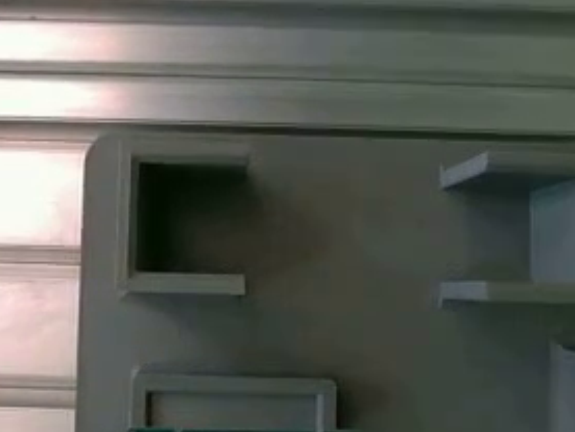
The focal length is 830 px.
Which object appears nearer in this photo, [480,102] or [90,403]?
[90,403]

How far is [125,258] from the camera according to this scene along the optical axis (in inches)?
8.01

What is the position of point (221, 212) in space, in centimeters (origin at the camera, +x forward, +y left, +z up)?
(24.7, 2.0, 0.1)

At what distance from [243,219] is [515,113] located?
3.62 inches

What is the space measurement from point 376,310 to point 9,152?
122mm

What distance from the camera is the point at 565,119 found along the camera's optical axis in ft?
0.879

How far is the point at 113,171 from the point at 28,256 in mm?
38

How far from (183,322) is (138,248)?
0.038 meters

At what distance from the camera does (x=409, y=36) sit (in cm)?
26.5

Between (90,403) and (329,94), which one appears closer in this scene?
(90,403)

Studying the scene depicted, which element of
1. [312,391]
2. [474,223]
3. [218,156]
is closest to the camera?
[218,156]

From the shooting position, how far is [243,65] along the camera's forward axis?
0.259 metres

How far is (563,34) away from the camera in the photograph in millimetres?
271

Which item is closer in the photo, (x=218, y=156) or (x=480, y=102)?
(x=218, y=156)

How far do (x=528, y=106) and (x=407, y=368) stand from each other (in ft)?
0.296

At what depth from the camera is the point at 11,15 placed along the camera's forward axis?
25.4 cm

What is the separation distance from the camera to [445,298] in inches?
9.77

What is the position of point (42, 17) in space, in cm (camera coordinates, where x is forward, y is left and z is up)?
(25.5, 7.8, 6.3)

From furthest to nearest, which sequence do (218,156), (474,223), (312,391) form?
(474,223) > (312,391) > (218,156)

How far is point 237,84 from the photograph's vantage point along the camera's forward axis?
0.258 metres

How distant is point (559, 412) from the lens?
252mm

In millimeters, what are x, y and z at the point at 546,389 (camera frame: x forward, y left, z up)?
(254, -77, -52)

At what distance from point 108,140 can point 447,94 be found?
10.6 centimetres
